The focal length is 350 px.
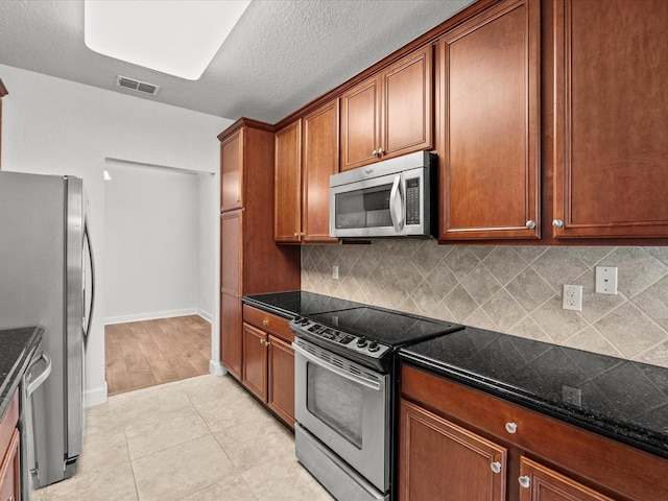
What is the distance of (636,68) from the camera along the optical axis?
3.79 ft

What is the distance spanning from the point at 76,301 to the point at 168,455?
1.16m

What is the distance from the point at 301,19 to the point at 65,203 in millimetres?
1755

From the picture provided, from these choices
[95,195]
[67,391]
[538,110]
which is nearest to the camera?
[538,110]

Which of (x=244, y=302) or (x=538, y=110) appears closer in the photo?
(x=538, y=110)

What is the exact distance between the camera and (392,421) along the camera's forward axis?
64.4 inches

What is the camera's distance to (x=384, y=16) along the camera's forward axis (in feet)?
6.61

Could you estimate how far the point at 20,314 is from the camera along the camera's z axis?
1.94m

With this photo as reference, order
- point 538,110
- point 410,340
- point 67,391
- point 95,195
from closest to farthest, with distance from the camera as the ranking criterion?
point 538,110
point 410,340
point 67,391
point 95,195

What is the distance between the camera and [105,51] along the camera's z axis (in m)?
2.38

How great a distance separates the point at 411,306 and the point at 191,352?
316cm

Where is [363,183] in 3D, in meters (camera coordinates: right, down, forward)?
(0.18, -0.41, 2.14)

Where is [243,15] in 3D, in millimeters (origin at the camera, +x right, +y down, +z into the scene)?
(-518, -1351, 2006)

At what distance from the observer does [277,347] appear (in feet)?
8.53

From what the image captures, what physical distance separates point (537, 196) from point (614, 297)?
567mm

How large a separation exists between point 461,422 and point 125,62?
3.07 m

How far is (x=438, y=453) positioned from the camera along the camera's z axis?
1.45 m

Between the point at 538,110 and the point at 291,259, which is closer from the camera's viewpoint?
the point at 538,110

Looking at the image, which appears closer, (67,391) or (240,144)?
(67,391)

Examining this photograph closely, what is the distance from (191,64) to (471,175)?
212cm

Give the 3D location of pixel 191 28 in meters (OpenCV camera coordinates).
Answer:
(-0.84, -1.30, 2.05)

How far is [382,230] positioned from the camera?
2.01 metres

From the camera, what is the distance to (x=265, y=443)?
8.05 ft
